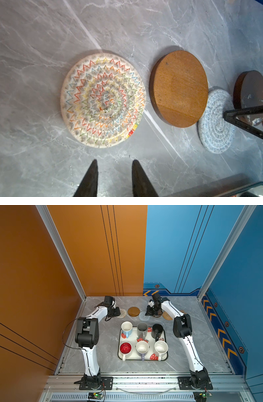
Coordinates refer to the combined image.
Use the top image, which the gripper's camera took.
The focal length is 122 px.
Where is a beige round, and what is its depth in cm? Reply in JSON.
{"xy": [103, 100], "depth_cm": 14.4}
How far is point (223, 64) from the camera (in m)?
0.237
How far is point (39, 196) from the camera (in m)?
0.126
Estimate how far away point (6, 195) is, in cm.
11.7
